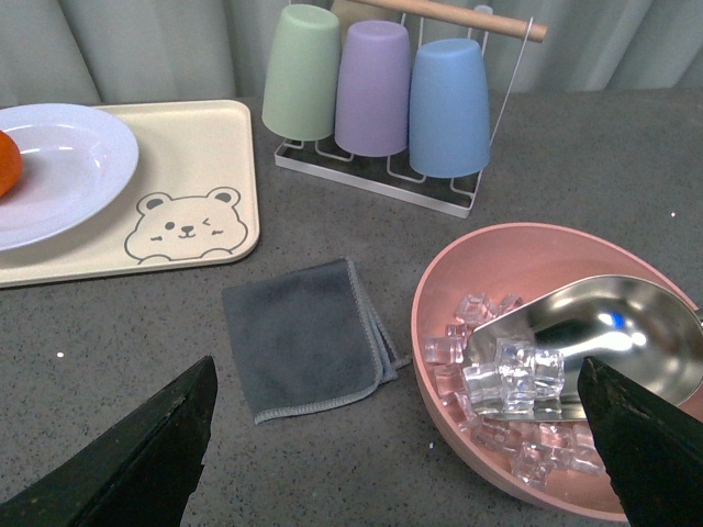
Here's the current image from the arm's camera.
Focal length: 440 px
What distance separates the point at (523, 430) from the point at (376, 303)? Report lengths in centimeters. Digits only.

15.6

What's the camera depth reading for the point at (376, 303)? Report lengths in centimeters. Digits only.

39.1

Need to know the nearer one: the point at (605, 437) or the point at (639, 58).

point at (605, 437)

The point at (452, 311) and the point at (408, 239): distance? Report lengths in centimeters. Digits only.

11.5

